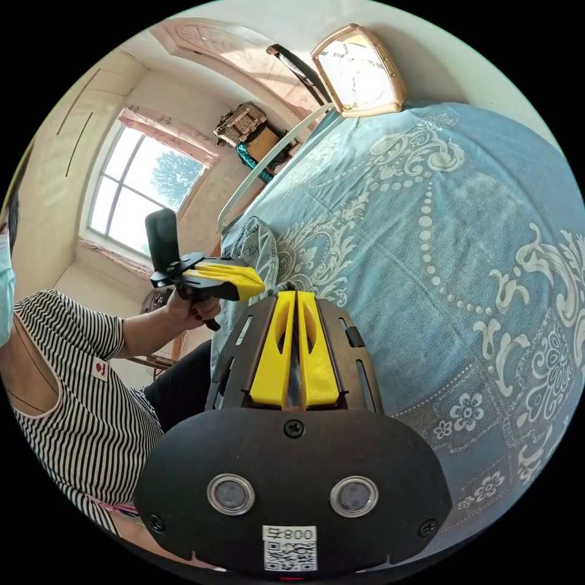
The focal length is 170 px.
(1) Camera-to-pixel x=356, y=321 range? Measure in centimeters.
Solution: Looks like 24.1 cm.
(2) Where along the depth axis is pixel x=409, y=251, counting from the camera? Measure in centimeters.
Solution: It's roughly 21.5 cm from the lens.
(3) How far does the camera sit from pixel x=404, y=362? Measure in centimeters.
Solution: 17.3 cm, roughly.
(4) Please compare pixel x=185, y=208 and pixel x=412, y=360 and say which is nearer to the camera.
Solution: Looks like pixel x=412, y=360.
(5) Which one's nearer, pixel x=387, y=359 or pixel x=384, y=236?
Solution: Pixel x=387, y=359 is the nearer one.
